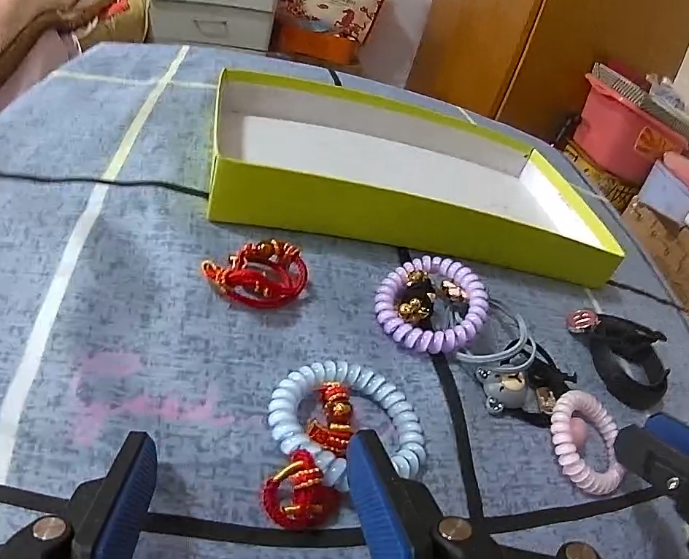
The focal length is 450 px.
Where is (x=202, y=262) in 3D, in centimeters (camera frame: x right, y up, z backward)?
(-5.9, 0.8, -18.2)

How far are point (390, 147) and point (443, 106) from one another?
0.187m

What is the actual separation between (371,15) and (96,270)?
1.671 m

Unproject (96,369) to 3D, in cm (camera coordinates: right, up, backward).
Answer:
(-8.1, -2.9, -12.9)

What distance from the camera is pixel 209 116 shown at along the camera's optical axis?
0.291m

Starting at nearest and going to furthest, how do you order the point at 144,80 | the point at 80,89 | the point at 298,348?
1. the point at 298,348
2. the point at 80,89
3. the point at 144,80

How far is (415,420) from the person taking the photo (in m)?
0.152

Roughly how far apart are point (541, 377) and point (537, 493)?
0.187ft

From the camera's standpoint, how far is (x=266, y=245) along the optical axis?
183mm

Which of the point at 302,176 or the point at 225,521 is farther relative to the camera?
the point at 302,176

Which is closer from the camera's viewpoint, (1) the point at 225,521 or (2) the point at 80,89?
(1) the point at 225,521

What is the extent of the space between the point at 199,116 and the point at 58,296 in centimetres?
18.8

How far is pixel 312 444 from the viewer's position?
0.408 ft

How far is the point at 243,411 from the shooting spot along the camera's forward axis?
140mm

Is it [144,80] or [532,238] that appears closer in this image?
[532,238]

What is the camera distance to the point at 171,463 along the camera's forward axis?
0.117 m

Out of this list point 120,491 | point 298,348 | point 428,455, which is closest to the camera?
point 120,491

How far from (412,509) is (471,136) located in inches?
13.24

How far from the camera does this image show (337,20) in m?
1.481

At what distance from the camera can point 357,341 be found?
179 millimetres

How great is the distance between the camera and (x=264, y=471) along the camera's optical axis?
4.97 inches

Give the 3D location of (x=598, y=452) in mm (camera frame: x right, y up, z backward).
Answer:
(127, -77, -181)

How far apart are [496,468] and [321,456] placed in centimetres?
7.6
